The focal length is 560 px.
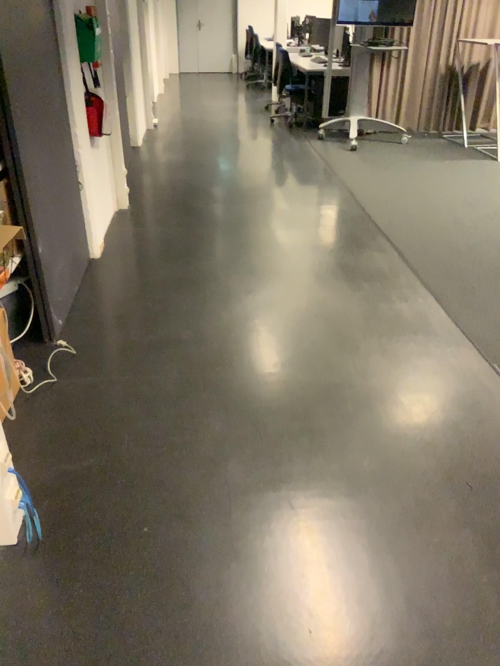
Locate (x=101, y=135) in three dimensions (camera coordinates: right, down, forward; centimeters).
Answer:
(-103, -133, 388)

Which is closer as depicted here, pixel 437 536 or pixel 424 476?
pixel 437 536

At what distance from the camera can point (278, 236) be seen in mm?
3982

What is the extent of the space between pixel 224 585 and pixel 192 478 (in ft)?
1.42

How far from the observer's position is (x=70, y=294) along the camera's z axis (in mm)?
2920

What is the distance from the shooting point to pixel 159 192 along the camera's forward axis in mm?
4922

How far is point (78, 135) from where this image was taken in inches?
128

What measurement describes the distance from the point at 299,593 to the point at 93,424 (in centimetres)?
104

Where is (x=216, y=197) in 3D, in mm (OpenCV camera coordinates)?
(-282, -1103, 4789)

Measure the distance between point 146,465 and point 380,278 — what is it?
6.52 ft

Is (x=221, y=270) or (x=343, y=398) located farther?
(x=221, y=270)

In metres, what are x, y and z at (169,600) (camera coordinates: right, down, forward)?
(-0.22, 0.76, 1.53)

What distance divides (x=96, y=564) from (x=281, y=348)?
1.35m

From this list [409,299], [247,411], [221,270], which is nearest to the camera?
[247,411]

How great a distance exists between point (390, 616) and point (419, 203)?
3814 millimetres

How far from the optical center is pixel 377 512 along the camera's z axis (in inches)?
71.3

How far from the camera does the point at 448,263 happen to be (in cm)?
359

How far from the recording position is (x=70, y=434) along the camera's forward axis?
6.97 feet

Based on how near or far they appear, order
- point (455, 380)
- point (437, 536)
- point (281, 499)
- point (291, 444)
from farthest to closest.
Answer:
point (455, 380)
point (291, 444)
point (281, 499)
point (437, 536)

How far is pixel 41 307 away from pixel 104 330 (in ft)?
1.31

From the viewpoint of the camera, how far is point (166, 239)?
155 inches

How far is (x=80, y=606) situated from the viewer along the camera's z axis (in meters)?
1.52

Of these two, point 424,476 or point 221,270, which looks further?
point 221,270
